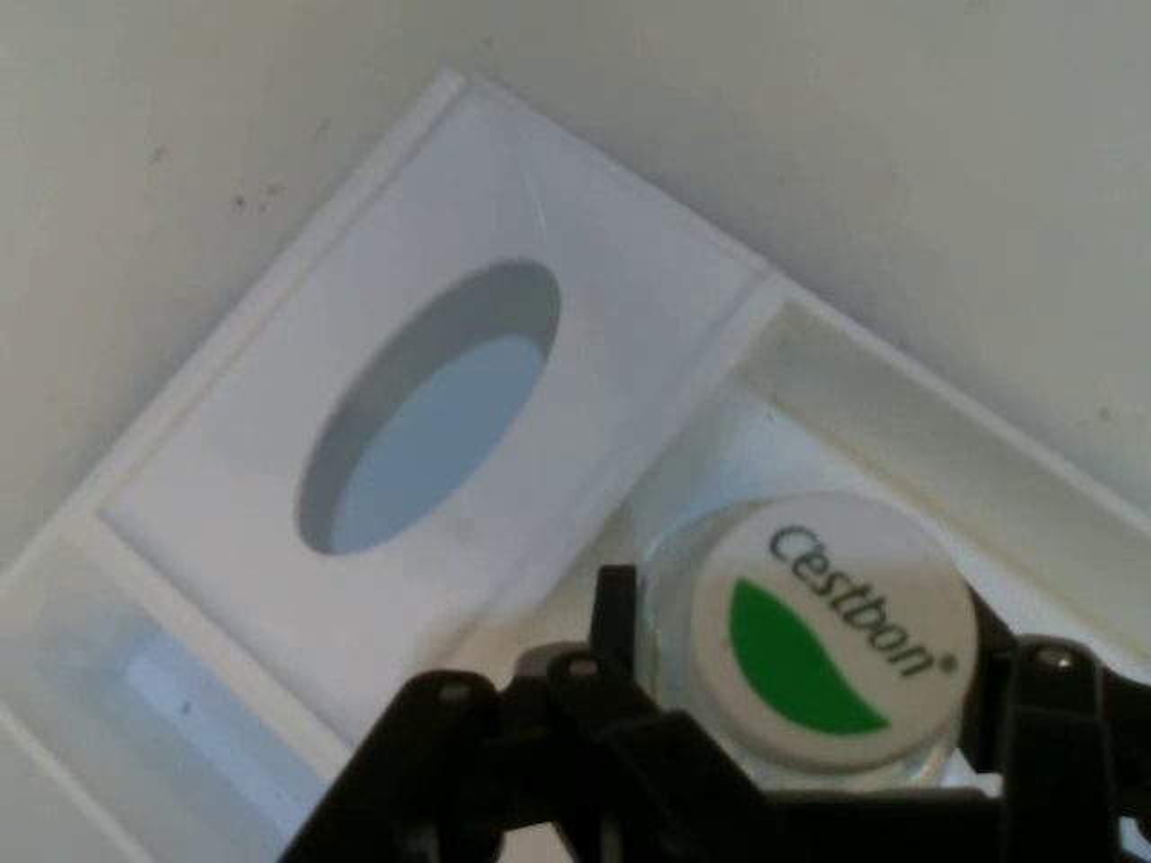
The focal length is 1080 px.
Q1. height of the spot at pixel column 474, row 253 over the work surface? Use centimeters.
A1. Its height is 7.9 cm.

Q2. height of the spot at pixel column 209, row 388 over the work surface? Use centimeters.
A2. It's 8.0 cm up.

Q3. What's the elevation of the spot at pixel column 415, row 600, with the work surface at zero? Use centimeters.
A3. It's 7.8 cm up.

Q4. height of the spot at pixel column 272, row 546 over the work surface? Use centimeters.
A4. Its height is 7.8 cm.

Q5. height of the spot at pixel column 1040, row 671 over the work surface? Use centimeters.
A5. Its height is 17.8 cm.

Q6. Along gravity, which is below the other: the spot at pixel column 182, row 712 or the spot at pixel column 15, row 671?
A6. It's the spot at pixel column 182, row 712.

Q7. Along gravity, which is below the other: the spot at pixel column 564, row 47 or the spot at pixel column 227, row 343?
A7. The spot at pixel column 564, row 47 is lower.

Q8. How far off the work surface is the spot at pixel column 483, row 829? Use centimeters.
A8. It's 18.9 cm up.

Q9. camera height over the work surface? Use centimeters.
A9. It's 32.5 cm up.

